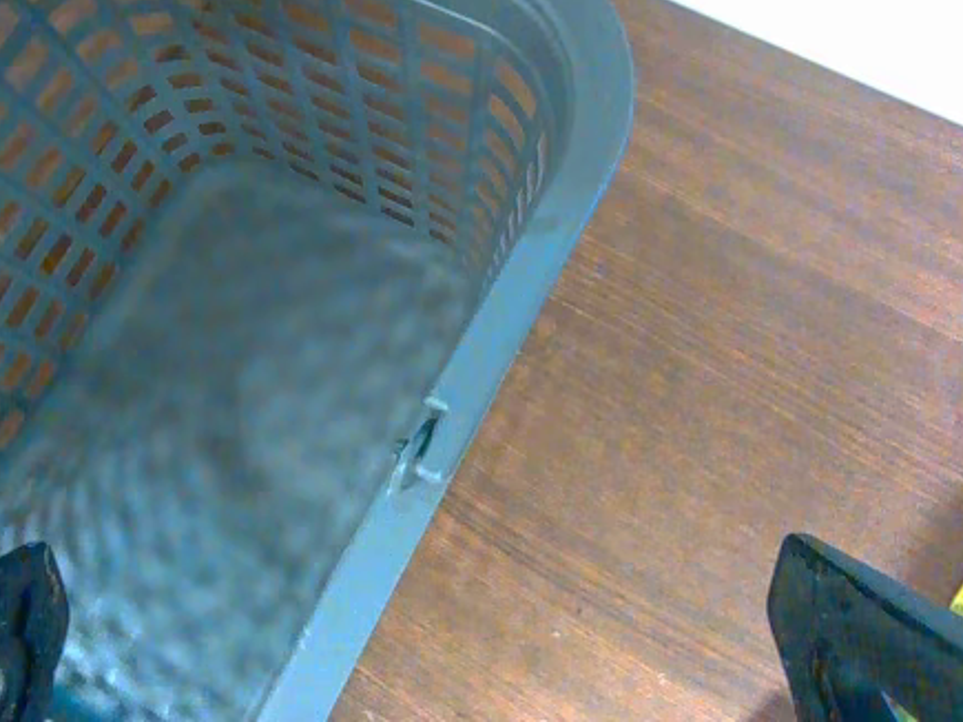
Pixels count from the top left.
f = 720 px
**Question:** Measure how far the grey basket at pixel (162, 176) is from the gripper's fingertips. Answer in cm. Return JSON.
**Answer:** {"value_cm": 44.2}

